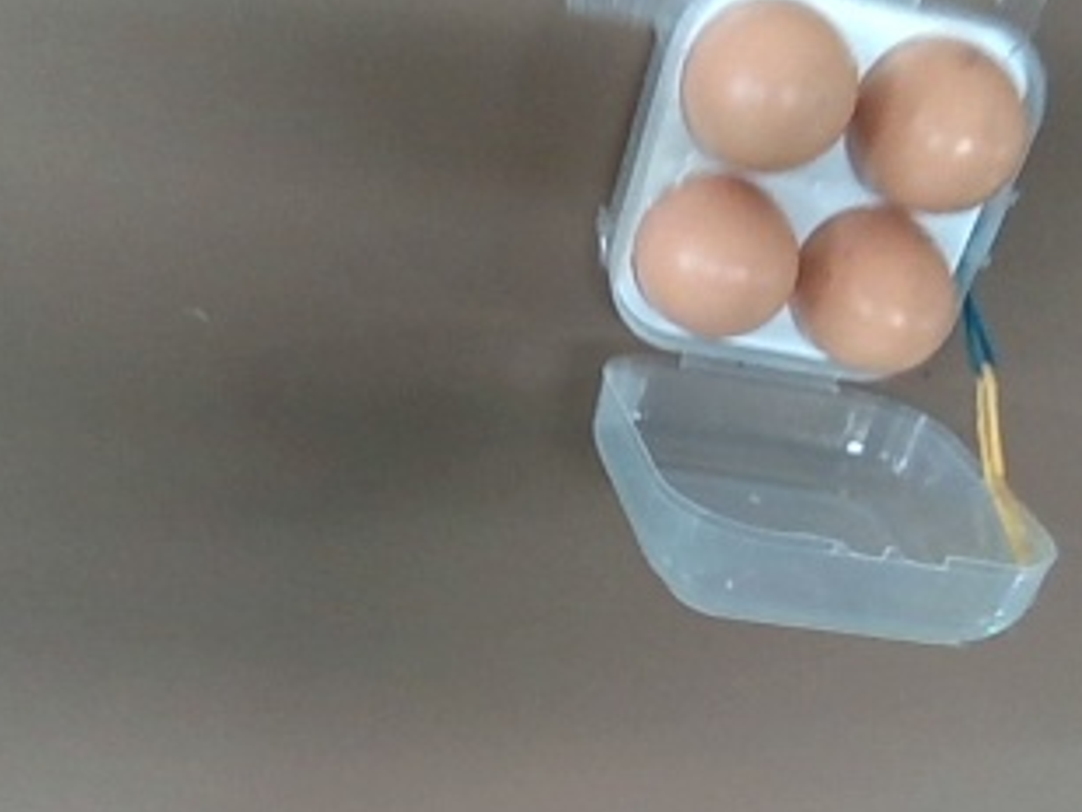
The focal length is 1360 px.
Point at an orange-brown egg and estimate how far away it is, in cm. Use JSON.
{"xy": [716, 246], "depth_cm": 35.2}
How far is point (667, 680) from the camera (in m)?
0.50
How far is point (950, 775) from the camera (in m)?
0.54
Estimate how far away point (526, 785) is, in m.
0.52
